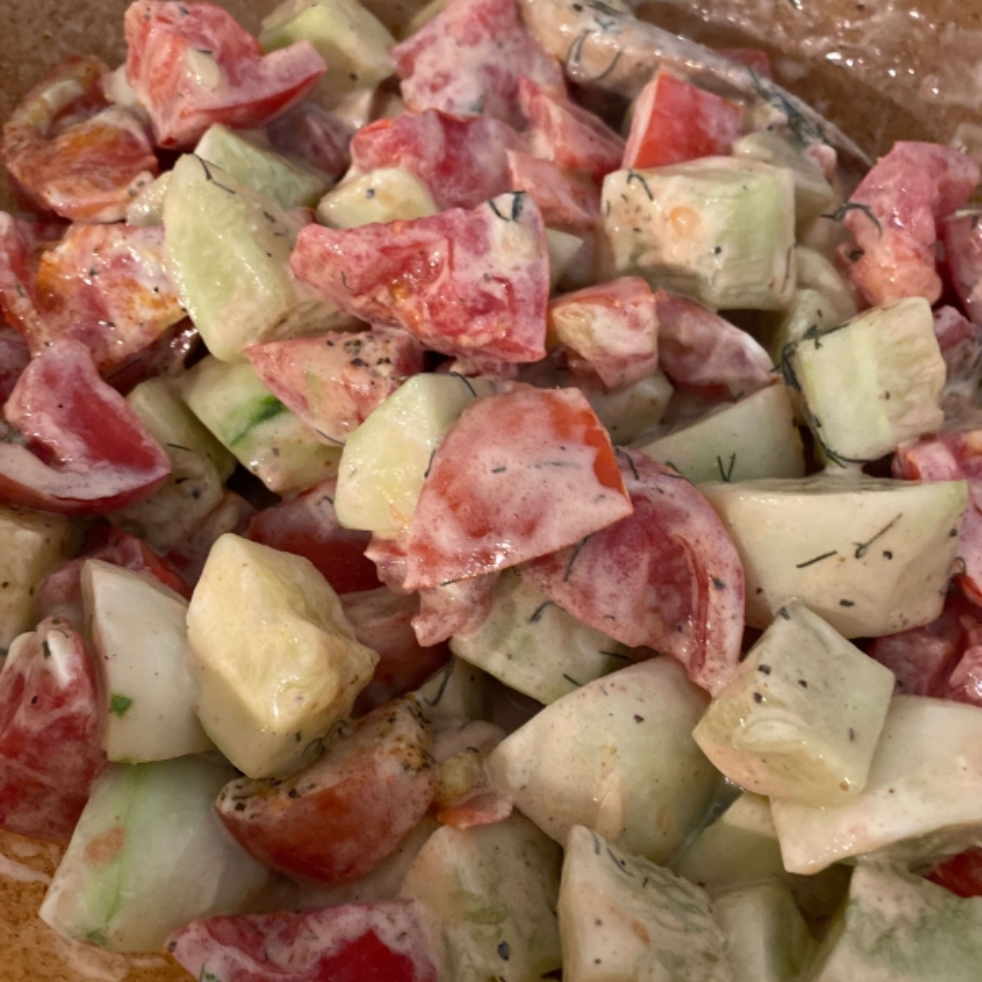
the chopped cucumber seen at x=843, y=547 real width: 0.7 in
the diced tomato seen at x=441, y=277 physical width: 0.7 in
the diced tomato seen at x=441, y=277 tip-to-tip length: 1.3 in
